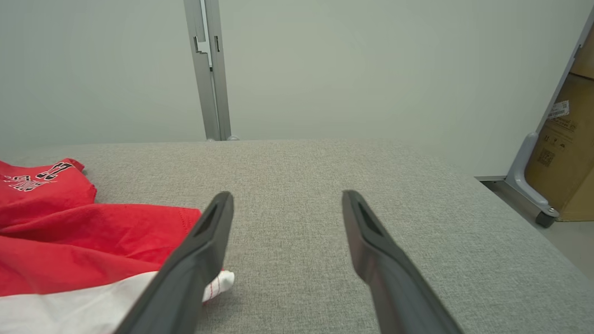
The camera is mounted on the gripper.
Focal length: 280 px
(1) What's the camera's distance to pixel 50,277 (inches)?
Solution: 7.1 in
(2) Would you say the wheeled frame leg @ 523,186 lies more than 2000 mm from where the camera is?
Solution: No
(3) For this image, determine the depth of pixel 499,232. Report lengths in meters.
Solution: 0.292 m
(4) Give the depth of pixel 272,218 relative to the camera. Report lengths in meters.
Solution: 0.271 m
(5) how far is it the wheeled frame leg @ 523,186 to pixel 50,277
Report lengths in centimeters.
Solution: 116.5 cm
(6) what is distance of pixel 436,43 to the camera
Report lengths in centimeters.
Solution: 67.6 cm
